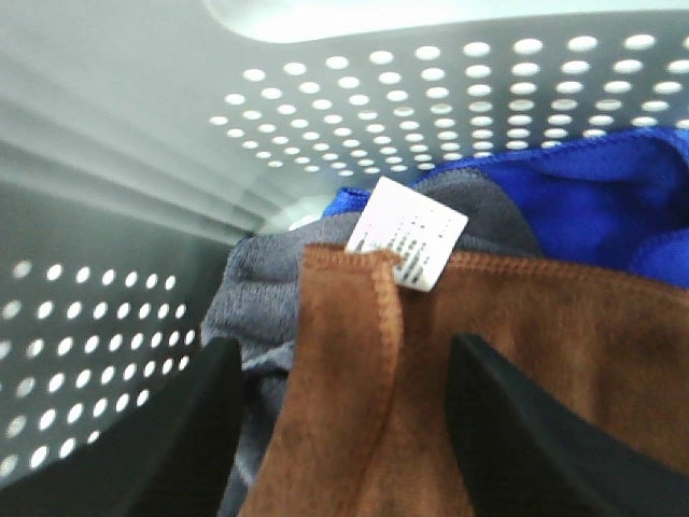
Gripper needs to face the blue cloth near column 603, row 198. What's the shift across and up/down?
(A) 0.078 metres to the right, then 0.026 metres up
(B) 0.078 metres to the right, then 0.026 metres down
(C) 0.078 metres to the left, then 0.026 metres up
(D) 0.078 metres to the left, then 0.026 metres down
(A) 0.078 metres to the right, then 0.026 metres up

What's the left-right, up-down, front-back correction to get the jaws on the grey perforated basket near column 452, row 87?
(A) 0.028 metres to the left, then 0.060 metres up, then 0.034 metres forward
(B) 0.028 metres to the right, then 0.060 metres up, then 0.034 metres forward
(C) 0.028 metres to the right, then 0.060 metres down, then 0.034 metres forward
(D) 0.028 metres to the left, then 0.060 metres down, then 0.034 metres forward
(B) 0.028 metres to the right, then 0.060 metres up, then 0.034 metres forward

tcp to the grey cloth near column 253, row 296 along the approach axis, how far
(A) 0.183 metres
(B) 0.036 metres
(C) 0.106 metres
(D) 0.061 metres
(D) 0.061 metres

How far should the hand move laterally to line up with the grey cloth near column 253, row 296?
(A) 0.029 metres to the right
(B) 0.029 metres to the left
(B) 0.029 metres to the left

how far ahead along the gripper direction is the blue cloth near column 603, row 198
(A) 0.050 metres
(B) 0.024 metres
(A) 0.050 metres

